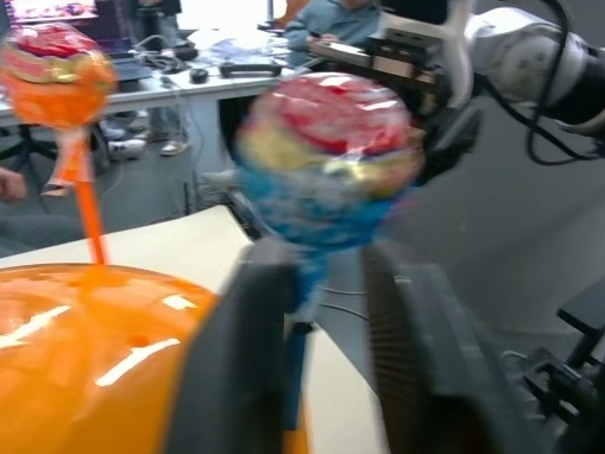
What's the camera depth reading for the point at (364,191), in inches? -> The camera is 3.4 in from the point at (364,191).
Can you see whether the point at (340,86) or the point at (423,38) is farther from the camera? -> The point at (423,38) is further.
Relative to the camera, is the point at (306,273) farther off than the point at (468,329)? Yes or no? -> Yes
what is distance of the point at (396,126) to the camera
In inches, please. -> Looks like 3.8 in.
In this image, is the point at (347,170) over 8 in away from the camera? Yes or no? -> No
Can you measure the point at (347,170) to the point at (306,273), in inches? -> ~0.8 in
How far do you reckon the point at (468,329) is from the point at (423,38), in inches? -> About 8.7 in apart.
